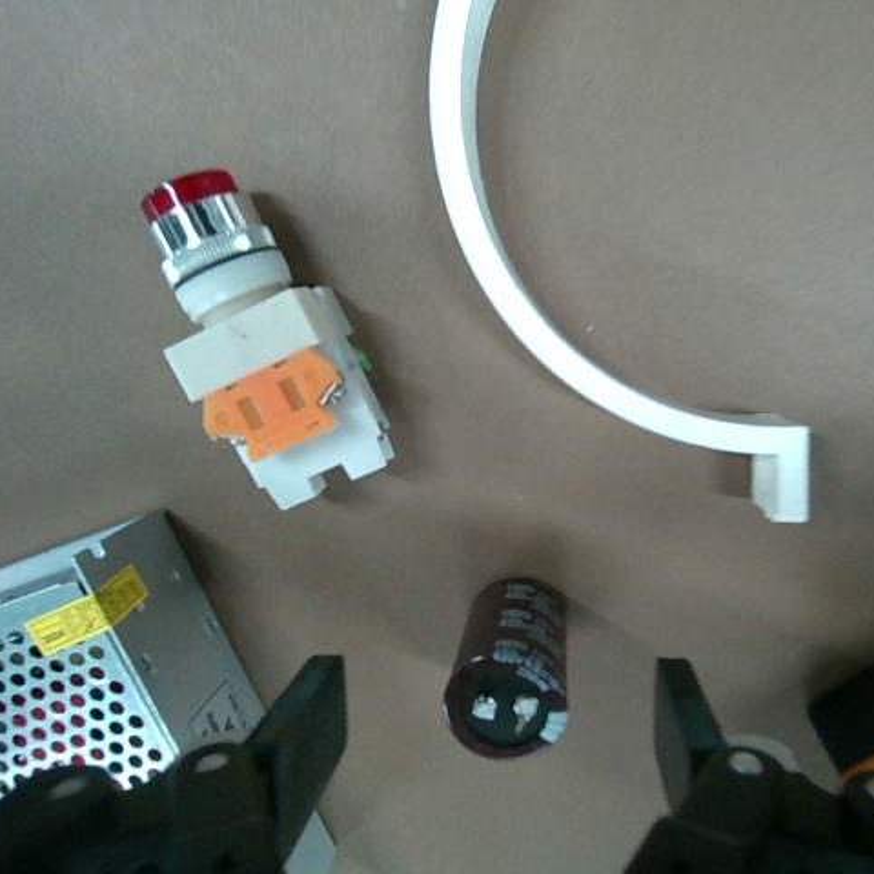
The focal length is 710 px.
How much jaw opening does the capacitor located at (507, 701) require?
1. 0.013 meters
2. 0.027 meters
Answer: 2
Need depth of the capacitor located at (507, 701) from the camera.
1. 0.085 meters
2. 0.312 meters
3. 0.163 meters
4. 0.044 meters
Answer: 3
